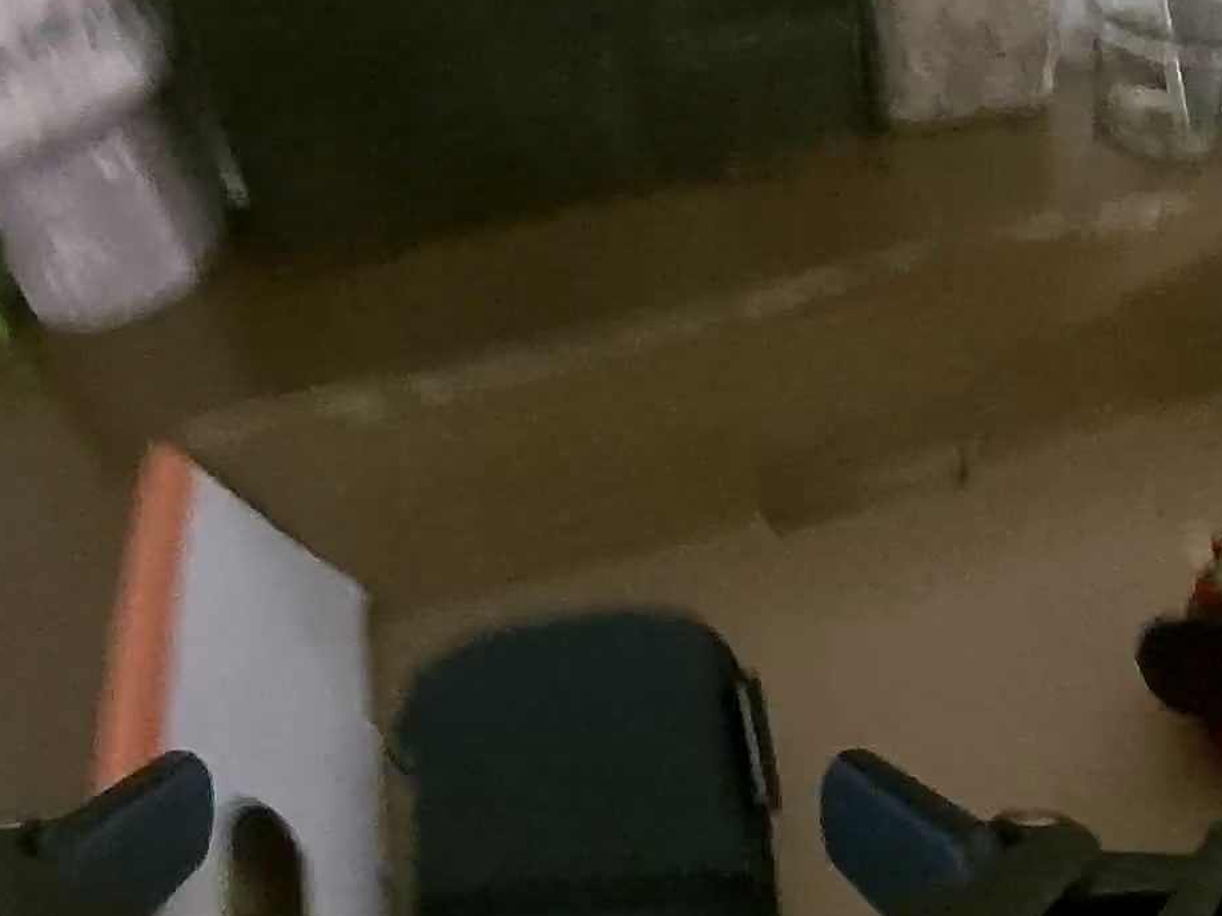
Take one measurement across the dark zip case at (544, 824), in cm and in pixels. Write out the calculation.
Actual span: about 6.9 cm
Opposite edges: (413, 829), (772, 817)
Apparent span = sqrt((772 - 413)^2 + (829 - 817)^2) = 359 px
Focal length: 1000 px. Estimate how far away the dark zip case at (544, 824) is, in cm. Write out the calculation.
Distance = focal length * actual span / apparent span = 1000 * 6.9 / 359 = 19.2 cm
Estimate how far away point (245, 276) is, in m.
0.418
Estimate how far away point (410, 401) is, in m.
0.221
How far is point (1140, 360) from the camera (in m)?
0.240
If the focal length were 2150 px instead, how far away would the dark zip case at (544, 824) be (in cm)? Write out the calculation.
Distance = focal length * actual span / apparent span = 2150 * 6.9 / 359 = 41.3 cm
